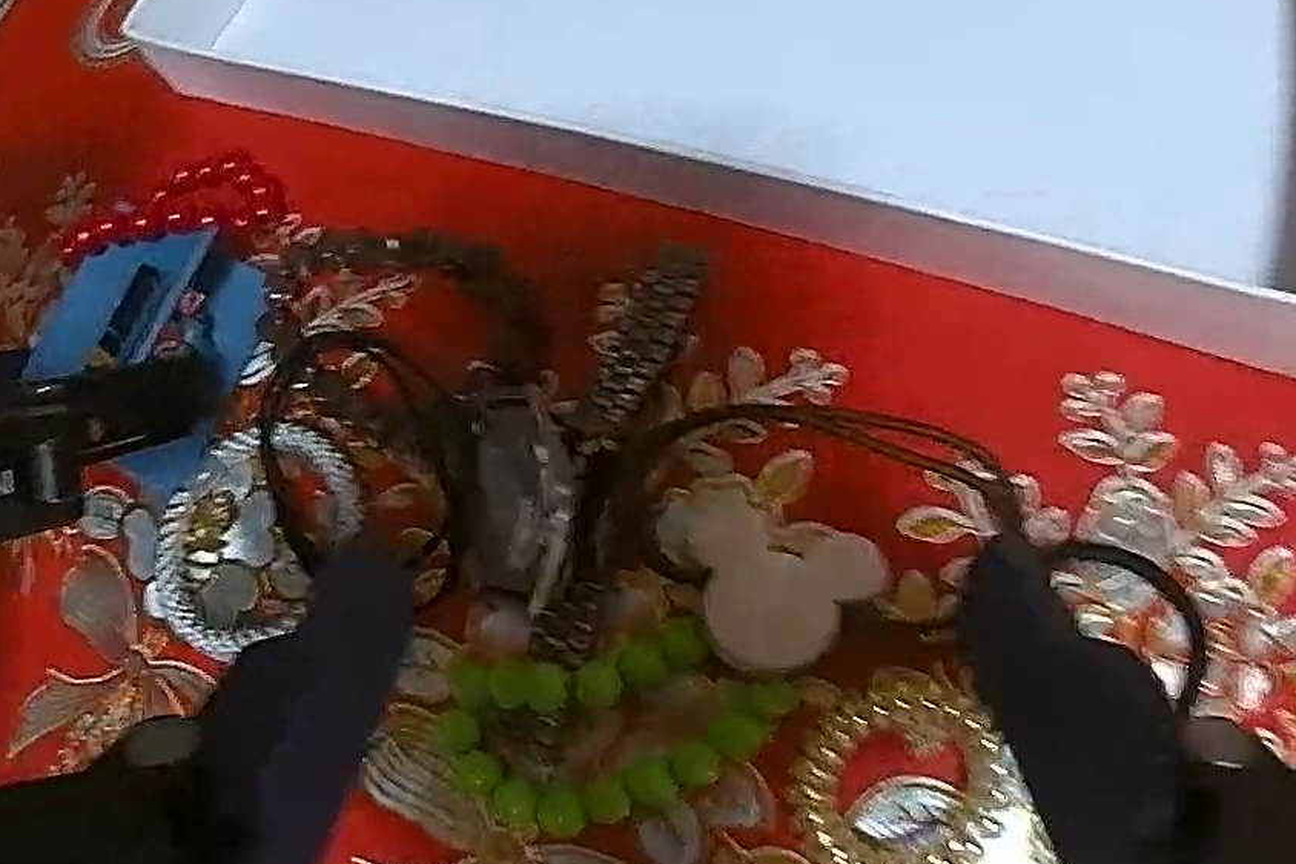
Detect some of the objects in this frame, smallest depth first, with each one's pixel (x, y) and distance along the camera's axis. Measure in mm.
green bead bracelet: [742, 723], 160 mm
white mickey-shaped pendant: [774, 594], 162 mm
silver bracelet: [223, 579], 199 mm
black cord necklace: [363, 384], 214 mm
red bead bracelet: [232, 195], 250 mm

